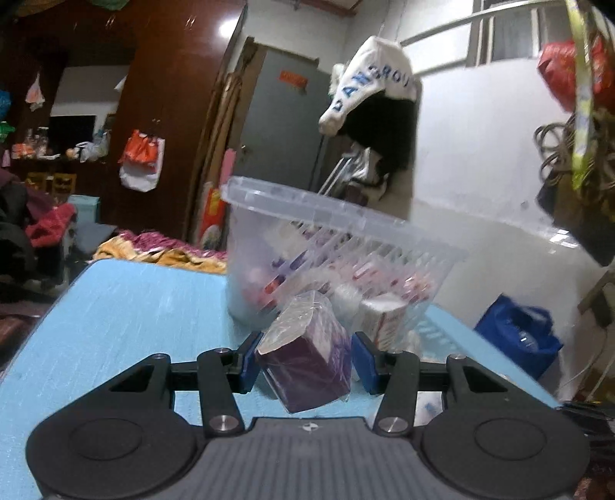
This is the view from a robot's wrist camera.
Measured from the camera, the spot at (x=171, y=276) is 0.324 meters away.
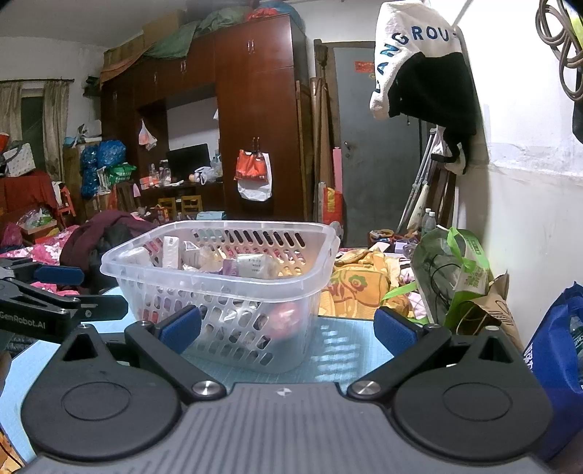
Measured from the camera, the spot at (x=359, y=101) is 2.221 meters away.
